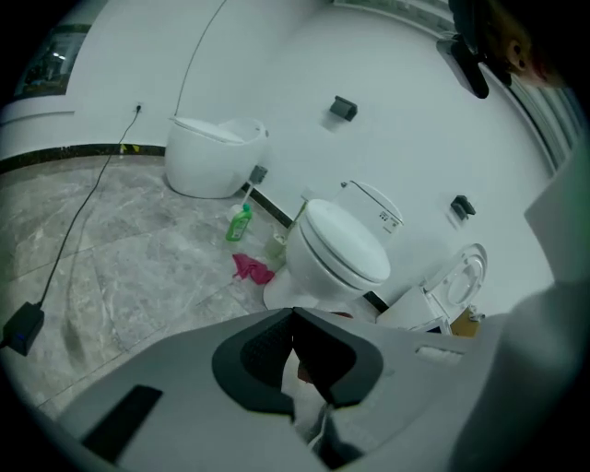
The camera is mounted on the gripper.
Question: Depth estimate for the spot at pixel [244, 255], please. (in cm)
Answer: 70.5 centimeters.

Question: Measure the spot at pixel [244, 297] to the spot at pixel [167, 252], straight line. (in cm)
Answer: 38.1 centimeters.

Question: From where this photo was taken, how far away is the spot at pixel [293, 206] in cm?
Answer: 118.8 centimeters.

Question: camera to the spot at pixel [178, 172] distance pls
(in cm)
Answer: 65.1 centimeters.

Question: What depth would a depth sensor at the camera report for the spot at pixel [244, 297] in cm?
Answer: 54.4 centimeters.

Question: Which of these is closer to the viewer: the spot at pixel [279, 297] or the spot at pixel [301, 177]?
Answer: The spot at pixel [279, 297].

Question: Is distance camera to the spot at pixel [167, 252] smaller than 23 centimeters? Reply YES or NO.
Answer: NO.

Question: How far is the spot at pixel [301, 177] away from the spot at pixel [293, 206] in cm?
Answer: 25.9 centimeters.

